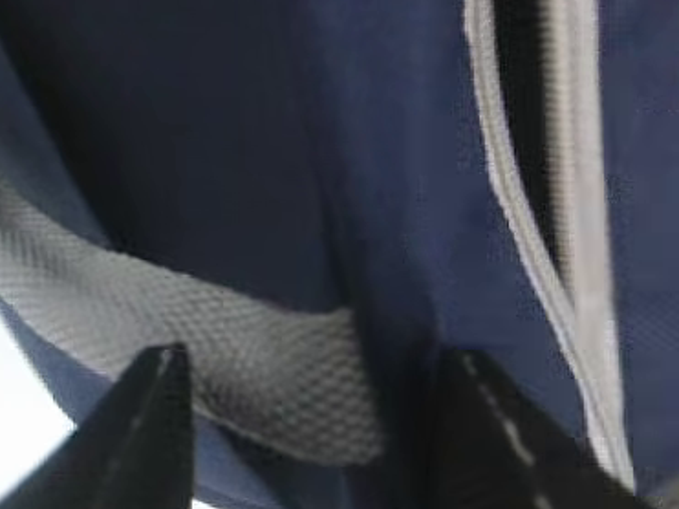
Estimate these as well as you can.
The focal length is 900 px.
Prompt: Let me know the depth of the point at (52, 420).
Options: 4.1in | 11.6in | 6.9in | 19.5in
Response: 11.6in

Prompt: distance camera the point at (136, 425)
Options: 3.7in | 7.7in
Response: 3.7in

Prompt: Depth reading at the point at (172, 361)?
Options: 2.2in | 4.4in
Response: 4.4in

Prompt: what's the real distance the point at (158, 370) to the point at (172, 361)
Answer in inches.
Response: 0.2in.

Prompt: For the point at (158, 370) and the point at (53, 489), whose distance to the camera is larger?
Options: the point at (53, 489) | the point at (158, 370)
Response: the point at (158, 370)

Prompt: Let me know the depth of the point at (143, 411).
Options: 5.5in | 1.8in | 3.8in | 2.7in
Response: 3.8in

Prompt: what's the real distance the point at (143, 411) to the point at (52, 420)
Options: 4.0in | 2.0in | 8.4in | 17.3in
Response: 8.4in

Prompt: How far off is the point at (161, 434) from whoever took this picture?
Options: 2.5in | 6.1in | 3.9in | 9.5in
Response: 3.9in

